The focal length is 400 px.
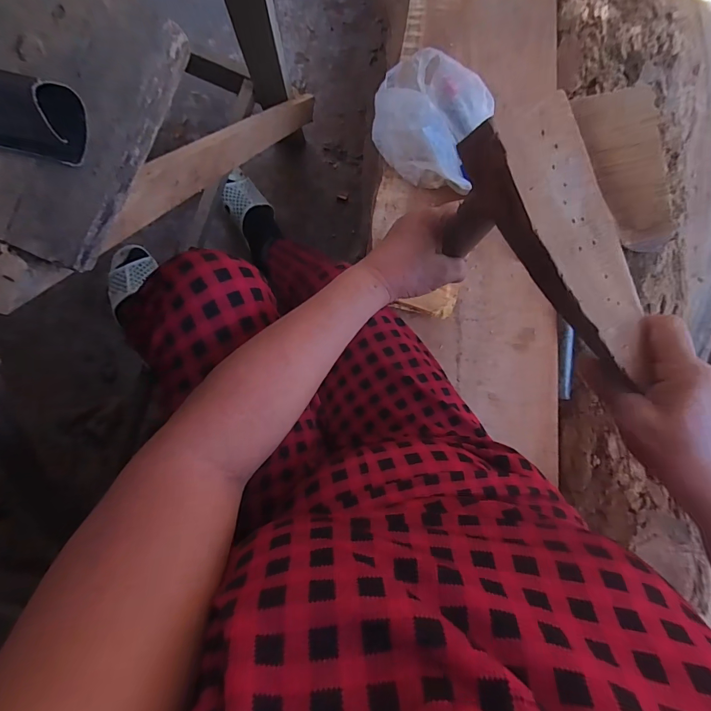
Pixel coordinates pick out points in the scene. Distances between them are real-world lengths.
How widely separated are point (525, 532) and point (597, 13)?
2.973ft

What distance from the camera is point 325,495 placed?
31.3cm

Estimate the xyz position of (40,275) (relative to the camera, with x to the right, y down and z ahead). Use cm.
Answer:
(-23.0, -5.9, 29.8)

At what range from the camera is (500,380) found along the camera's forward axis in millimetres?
554

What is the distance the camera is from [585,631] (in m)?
0.176

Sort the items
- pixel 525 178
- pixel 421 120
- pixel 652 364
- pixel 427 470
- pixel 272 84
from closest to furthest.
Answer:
1. pixel 525 178
2. pixel 652 364
3. pixel 427 470
4. pixel 421 120
5. pixel 272 84

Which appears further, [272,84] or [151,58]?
[272,84]

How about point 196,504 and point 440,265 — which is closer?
point 196,504

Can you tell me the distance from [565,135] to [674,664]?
0.918ft

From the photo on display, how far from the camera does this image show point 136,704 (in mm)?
142

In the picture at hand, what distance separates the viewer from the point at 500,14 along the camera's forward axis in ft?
2.137

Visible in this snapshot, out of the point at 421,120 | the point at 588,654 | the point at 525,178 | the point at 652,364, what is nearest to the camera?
the point at 588,654

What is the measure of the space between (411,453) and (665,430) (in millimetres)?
175

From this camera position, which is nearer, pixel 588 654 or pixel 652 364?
pixel 588 654

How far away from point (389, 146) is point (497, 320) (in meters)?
0.292

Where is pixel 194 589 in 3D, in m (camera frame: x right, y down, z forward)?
(-0.073, 0.106, 0.187)

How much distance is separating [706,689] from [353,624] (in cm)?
14.4

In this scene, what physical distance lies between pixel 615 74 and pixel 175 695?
899 mm

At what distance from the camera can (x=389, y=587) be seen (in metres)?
0.174

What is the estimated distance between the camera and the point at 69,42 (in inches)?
11.03

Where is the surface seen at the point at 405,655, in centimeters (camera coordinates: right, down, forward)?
(1.9, 11.2, 15.3)

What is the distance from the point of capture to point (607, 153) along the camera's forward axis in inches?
22.10

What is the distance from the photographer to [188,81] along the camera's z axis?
2.966 feet
